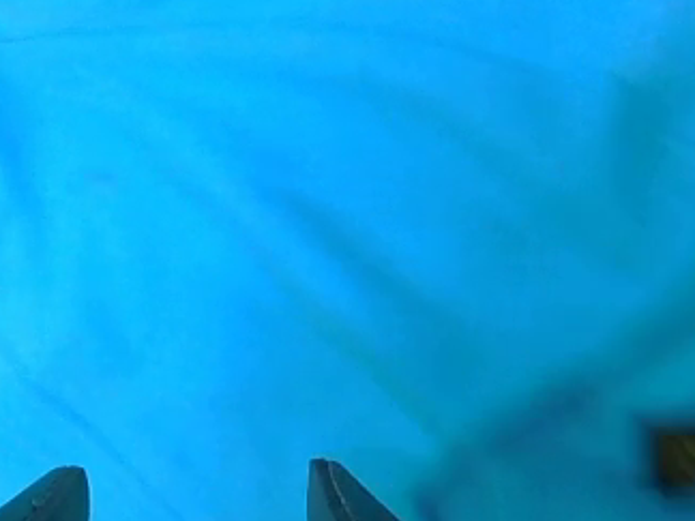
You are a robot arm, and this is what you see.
With a left-right mirroring error, which side of the gripper would the small dark square seen at (x=683, y=453) show up on in the camera image, right or left?
A) right
B) left
B
Hand placement for shoving the small dark square seen at (x=683, y=453) away from the gripper: left or right side of it, from the camera's view?
A) left
B) right
A
